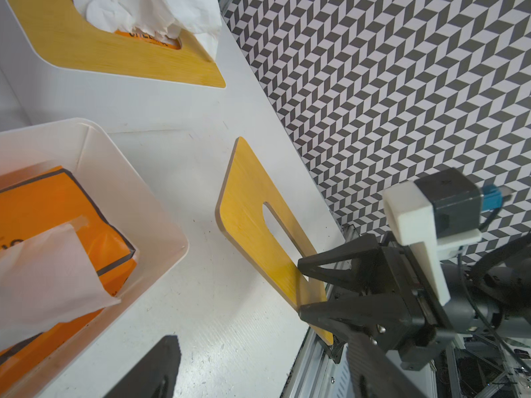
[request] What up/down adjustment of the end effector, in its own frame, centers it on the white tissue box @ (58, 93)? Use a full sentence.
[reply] For the arm to point straight at the white tissue box @ (58, 93), its up/down shift in the gripper frame is 3.5 in up.
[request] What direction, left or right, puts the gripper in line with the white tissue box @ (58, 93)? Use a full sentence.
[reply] From the hand's current position, the white tissue box @ (58, 93) is to the left.
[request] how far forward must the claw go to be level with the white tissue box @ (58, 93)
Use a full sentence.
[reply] In the pointing direction, the distance still to close between the jaws and the white tissue box @ (58, 93) is 6.1 in.
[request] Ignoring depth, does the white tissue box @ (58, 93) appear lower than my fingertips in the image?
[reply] No.
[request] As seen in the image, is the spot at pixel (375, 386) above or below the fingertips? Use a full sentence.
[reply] The spot at pixel (375, 386) appears below the fingertips in the image.
